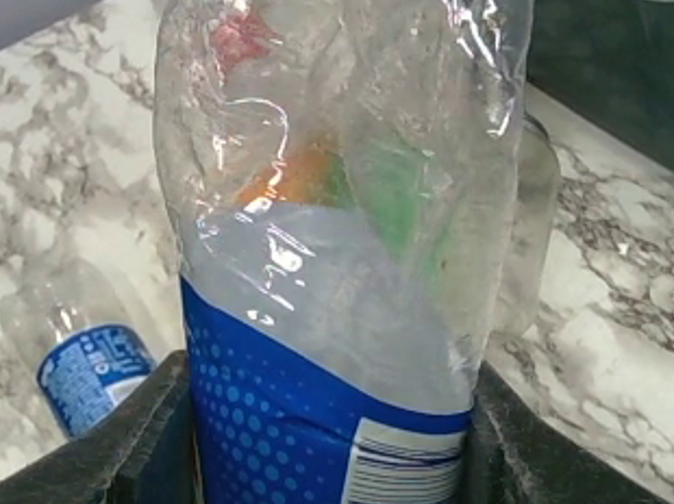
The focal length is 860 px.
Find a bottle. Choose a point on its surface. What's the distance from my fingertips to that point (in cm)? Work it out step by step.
Where the fingertips would meet: at (338, 372), depth ≈ 14.9 cm
Bottle: at (344, 35), depth ≈ 12.0 cm
Forward = object depth − fingertip depth = 12.0 − 14.9 = -2.9 cm
Right of the fingertips ≈ 0.2 cm
Down from the fingertips ≈ -5.1 cm
Distance = √(forward² + right² + down²) = √((-2.9)² + 0.2² + (-5.1)²) = 5.9 cm
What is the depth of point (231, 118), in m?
0.122
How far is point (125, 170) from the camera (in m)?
0.595
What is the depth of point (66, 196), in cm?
58.8
